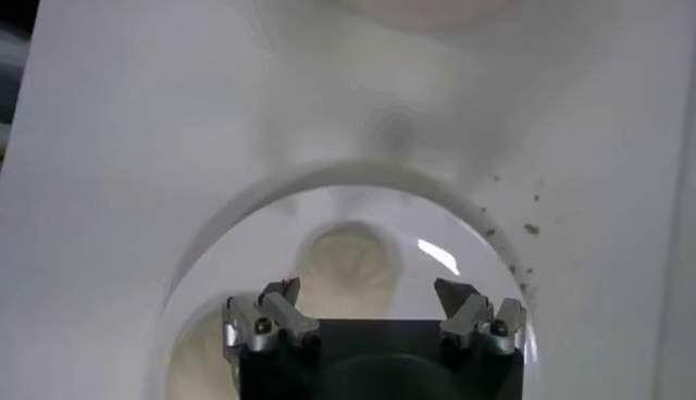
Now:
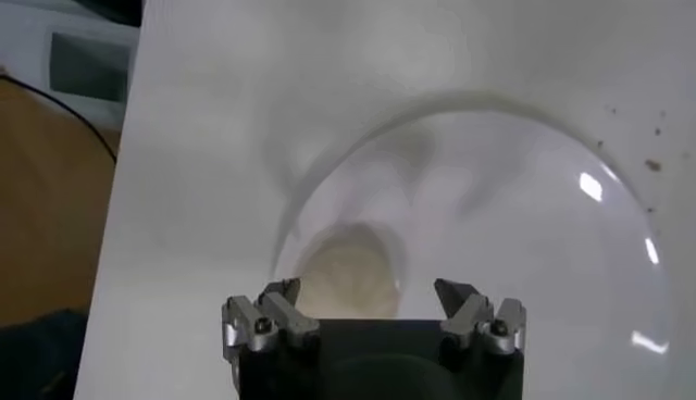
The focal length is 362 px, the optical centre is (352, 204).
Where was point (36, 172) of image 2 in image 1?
out of view
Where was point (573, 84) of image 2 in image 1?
[459, 153]
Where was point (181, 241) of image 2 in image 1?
[60, 312]
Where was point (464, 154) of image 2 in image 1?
[351, 223]
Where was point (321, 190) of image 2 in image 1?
[203, 262]
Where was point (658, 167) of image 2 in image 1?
[536, 231]
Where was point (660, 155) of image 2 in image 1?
[538, 220]
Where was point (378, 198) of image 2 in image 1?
[266, 266]
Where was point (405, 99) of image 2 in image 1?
[296, 167]
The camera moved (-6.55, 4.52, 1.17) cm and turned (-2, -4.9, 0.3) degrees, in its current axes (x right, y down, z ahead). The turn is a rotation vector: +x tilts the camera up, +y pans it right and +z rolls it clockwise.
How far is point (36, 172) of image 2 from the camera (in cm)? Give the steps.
Same point in image 1: out of view, so can't triangulate
Depth ≈ 100.9 cm
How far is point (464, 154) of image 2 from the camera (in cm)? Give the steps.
Same point in image 1: (351, 223)
Lens distortion: small
Without the rotation = (351, 223) rotated by (2, 4.9, -0.3) degrees = (382, 210)
Parallax in x = 382 - 464 = -82 px
Pixels from centre = 382 - 352 = 30 px
Depth = (focal length × move right - pixels from centre × move ahead) / parallax = (362 × (-6.55) - 30 × 1.17) / (-82) = (-2371.1 - 35.1) / (-82) = -2406.2 / (-82) = 29.3 cm
